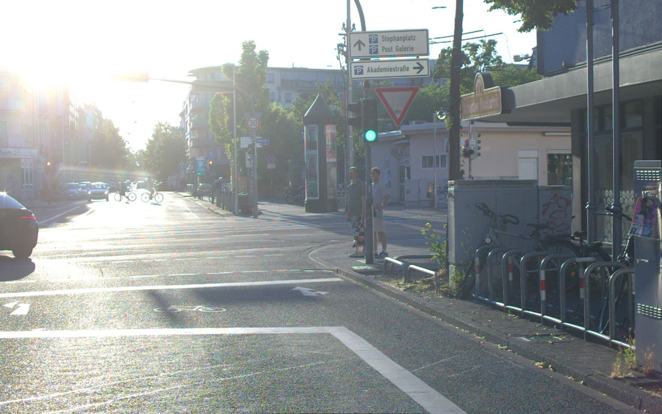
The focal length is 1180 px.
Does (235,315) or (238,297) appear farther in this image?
(238,297)

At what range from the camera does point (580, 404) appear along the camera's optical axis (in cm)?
847

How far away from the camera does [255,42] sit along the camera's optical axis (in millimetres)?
59041

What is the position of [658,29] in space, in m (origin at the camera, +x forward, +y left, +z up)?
(20.50, -5.72, 2.98)

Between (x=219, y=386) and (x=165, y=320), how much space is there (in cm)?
438

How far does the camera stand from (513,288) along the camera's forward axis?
43.2 feet

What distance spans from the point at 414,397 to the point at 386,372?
122 cm

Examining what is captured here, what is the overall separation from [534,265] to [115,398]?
664 cm

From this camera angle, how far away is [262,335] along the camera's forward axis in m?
12.2

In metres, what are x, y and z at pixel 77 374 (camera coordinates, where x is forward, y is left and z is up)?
(9.62, 2.05, -1.38)

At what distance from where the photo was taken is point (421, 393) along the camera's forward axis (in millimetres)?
8854

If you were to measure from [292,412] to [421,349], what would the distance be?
3.31m

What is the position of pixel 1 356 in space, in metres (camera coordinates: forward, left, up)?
(10.63, 2.95, -1.37)

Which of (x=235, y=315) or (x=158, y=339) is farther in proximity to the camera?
(x=235, y=315)

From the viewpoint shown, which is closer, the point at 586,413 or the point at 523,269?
the point at 586,413

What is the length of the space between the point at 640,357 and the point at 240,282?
9.90 meters

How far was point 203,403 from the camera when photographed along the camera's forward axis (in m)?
8.30

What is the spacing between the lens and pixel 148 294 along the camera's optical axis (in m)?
16.5

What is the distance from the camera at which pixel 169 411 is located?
8023 millimetres

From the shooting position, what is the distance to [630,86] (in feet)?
57.4

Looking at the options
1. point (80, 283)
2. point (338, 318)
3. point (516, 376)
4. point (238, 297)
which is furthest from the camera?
point (80, 283)

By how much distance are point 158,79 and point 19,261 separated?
24.7 meters

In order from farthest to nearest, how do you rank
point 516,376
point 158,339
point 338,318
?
1. point 338,318
2. point 158,339
3. point 516,376
